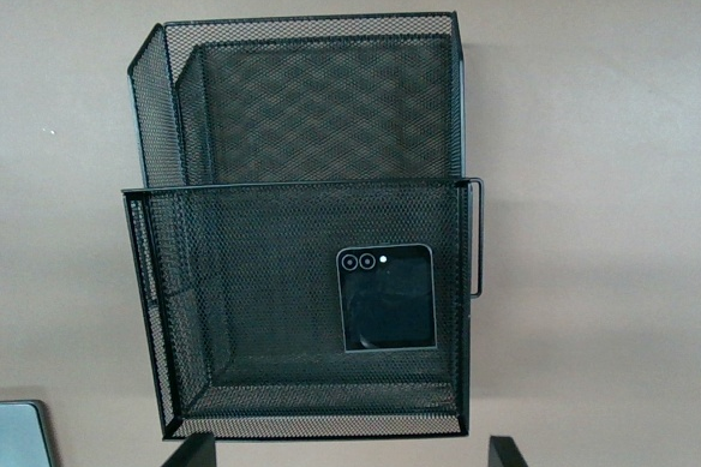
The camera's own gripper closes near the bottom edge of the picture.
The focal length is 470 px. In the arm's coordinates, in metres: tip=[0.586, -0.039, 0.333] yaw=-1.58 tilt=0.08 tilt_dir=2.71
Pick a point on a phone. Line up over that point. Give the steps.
Phone: pixel (385, 281)
Going straight down, the gripper lands at: (378, 308)
Offset right in the image ≈ 0.006 m
Offset up in the image ≈ 0.021 m
Image right, in the arm's axes = (cos(yaw), sin(yaw)) = (cos(-1.58), sin(-1.58)) = (-0.009, -1.000)
Image up, in the arm's axes = (-sin(yaw), cos(yaw)) = (1.000, -0.009)
Move = offset right × image right + offset up × image up = 0.006 × (-0.009, -1.000) + 0.021 × (1.000, -0.009) = (0.021, -0.006) m
Goal = tip + move = (0.586, -0.039) + (0.021, -0.006) = (0.607, -0.045) m
Length of the move = √(0.021² + (-0.006)²) = 0.022 m
Already lined up (within 0.02 m)? 0.022 ≥ 0.02, so no
